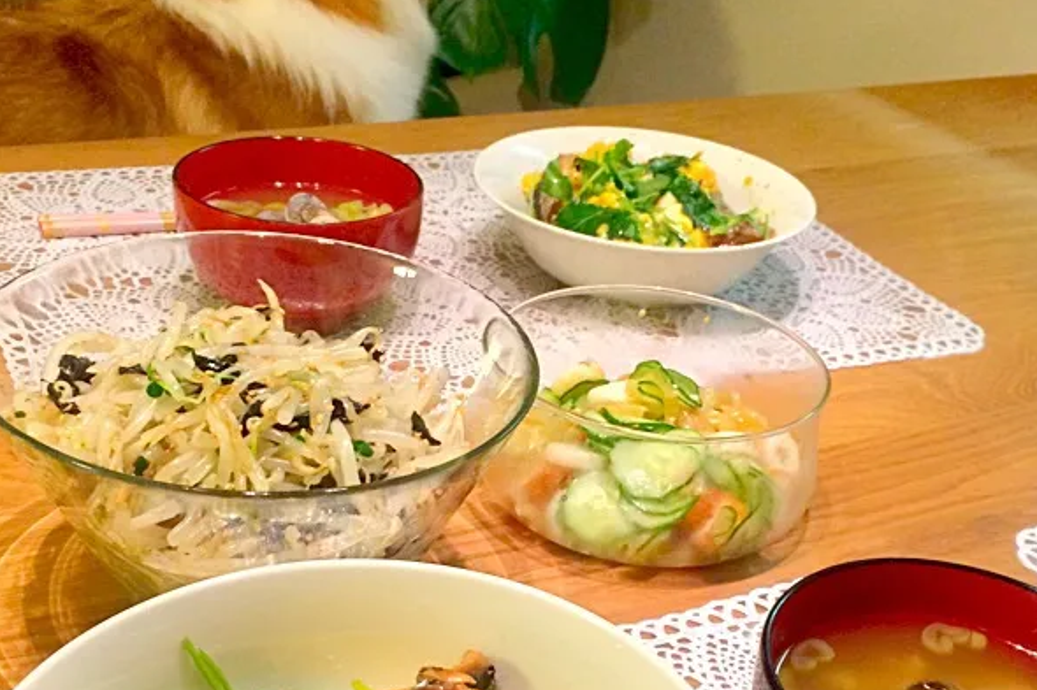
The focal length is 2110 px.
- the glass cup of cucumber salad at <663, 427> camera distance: 27.3 inches
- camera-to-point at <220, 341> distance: 25.7 inches
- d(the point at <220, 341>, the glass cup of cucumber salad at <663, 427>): 5.8 inches
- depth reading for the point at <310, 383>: 24.8 inches
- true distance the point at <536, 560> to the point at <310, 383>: 3.8 inches
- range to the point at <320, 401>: 24.6 inches
